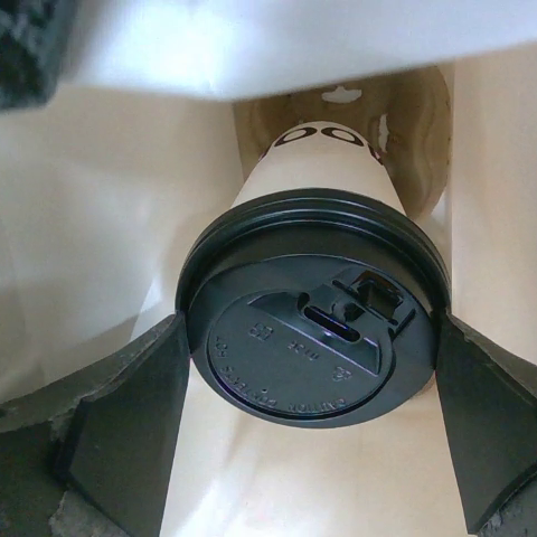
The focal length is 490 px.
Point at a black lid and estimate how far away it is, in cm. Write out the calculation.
Position in the image: (312, 291)
Edges: (180, 278), (437, 334)
Size in pixels = sqrt((437 - 180)^2 + (334 - 278)^2) = 263 px
Real size ≈ 7.5 cm
Distance from the camera = focal length * real size / size in pixels = 490 * 7.5 / 263 = 14.0 cm
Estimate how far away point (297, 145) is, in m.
0.188
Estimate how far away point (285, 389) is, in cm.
14.7
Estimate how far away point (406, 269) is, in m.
0.133
